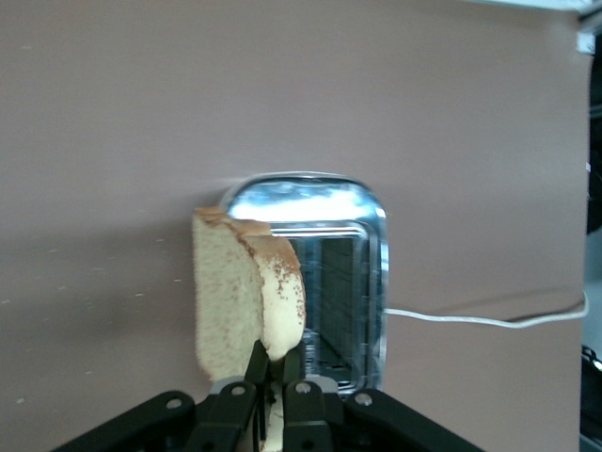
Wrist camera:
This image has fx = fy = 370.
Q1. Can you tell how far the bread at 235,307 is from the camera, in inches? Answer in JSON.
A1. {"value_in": 6.7}

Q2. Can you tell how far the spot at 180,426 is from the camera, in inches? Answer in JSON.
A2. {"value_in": 4.1}

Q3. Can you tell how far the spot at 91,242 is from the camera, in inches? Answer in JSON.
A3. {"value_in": 16.9}

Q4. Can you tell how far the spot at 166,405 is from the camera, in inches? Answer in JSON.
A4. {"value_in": 4.2}

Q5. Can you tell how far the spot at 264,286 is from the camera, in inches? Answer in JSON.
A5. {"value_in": 5.1}

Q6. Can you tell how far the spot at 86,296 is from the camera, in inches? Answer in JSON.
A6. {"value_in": 17.0}

